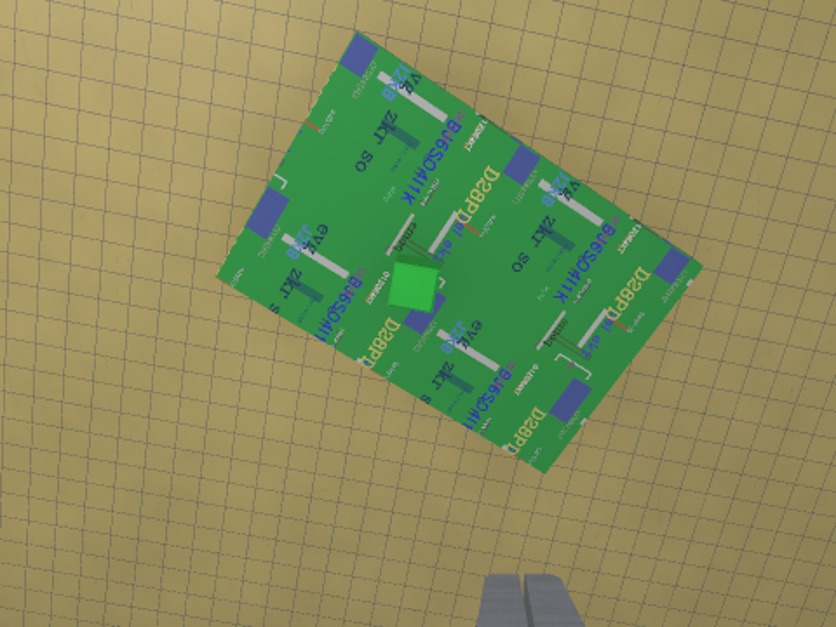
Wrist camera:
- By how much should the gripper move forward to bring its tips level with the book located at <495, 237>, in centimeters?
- 28.2 cm along the approach axis.
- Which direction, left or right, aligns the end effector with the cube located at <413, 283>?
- That's left.
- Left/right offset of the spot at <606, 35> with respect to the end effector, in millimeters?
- I'd say 67 mm right.
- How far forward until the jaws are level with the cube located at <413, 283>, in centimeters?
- Something like 26.0 cm.
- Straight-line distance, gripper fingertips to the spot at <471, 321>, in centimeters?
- Roughly 28.6 cm.
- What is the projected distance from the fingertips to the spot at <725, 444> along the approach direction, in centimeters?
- 31.3 cm or so.
